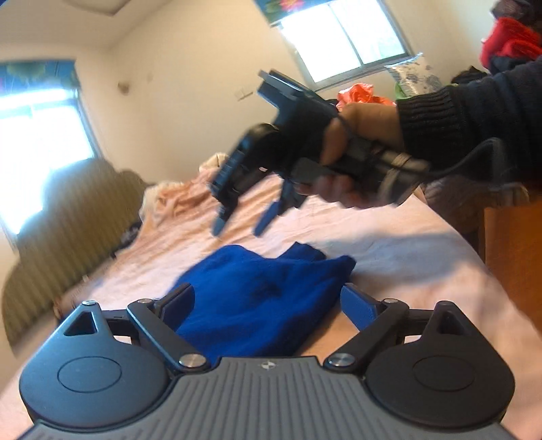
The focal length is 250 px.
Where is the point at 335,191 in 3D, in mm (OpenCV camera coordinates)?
(59, -31, 215)

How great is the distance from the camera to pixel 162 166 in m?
2.544

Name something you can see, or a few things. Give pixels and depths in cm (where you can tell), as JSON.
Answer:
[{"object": "small blue garment", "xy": [257, 301]}, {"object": "orange wooden cabinet", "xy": [515, 264]}, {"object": "pink bed sheet", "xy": [390, 250], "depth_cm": 23.3}, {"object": "olive striped headboard", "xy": [68, 220], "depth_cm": 132.8}, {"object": "crumpled peach blanket", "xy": [180, 196], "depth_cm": 104.7}]

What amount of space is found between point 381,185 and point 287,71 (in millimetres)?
2301

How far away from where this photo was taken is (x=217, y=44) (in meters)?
1.983

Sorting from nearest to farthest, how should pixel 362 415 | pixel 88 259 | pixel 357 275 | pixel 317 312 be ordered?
pixel 362 415 < pixel 317 312 < pixel 357 275 < pixel 88 259

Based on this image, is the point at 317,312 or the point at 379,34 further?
the point at 379,34

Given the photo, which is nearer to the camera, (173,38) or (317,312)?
(317,312)

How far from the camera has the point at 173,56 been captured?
81.78 inches

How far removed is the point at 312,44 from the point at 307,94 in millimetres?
2317

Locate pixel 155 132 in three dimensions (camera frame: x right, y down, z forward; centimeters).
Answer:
(-120.5, -100.9, 242.2)

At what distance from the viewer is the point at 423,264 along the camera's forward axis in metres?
0.190

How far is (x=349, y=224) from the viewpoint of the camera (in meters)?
0.329

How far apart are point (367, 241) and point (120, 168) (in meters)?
2.312

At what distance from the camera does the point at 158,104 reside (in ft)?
7.550

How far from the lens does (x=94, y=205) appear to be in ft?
5.157

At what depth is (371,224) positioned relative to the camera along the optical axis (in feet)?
0.979

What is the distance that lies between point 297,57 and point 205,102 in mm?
985
